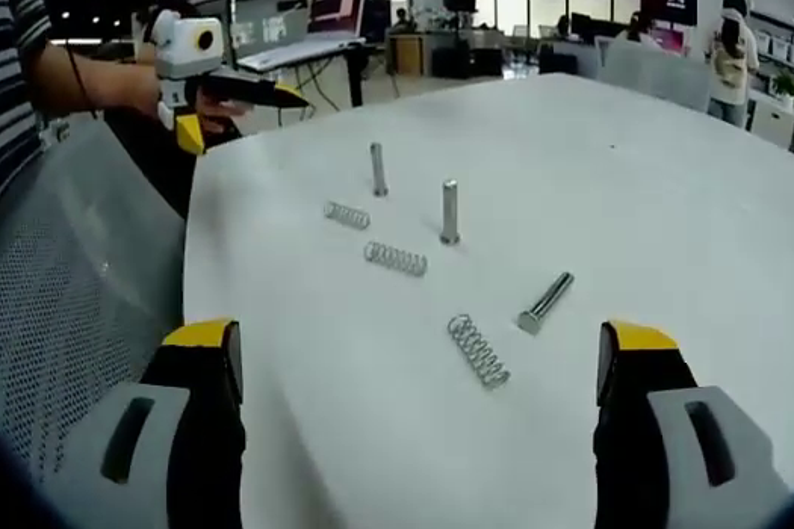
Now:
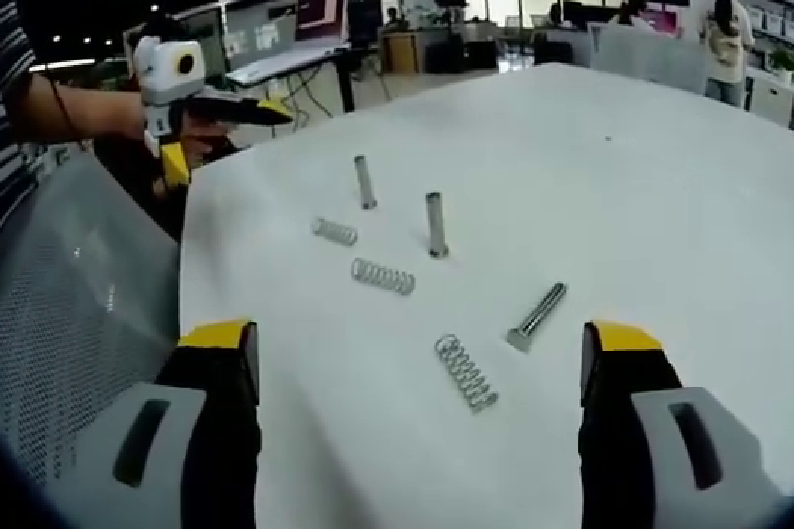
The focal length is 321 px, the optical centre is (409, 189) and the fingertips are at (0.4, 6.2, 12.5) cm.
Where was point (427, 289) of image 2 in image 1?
[438, 273]
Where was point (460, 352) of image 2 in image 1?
[473, 332]
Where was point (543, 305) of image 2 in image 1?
[552, 292]
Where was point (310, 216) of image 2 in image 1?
[322, 200]
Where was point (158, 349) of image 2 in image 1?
[155, 327]
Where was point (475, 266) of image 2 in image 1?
[485, 254]
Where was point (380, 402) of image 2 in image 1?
[392, 379]
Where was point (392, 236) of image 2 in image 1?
[403, 223]
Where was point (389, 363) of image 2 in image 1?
[401, 341]
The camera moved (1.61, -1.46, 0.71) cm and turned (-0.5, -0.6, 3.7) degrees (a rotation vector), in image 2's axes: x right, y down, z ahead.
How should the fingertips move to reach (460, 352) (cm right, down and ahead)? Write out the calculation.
Same point in image 1: (473, 332)
Lens distortion: too large to triangulate
Depth: about 18.1 cm
Right of the camera: about 3.2 cm
Down from the camera: about 10.3 cm
From the fingertips = (right, down, depth) - fingertips = (3.2, 10.3, 18.1) - (0.4, 6.2, 12.5) = (2.8, 4.1, 5.6) cm
Between the fingers? no
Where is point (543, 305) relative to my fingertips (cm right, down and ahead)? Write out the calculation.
Same point in image 1: (552, 292)
Lens distortion: too large to triangulate
Depth: about 19.6 cm
Right of the camera: about 9.2 cm
Down from the camera: about 7.9 cm
From the fingertips = (right, down, depth) - fingertips = (9.2, 7.9, 19.6) - (0.4, 6.2, 12.5) = (8.8, 1.7, 7.1) cm
Between the fingers? no
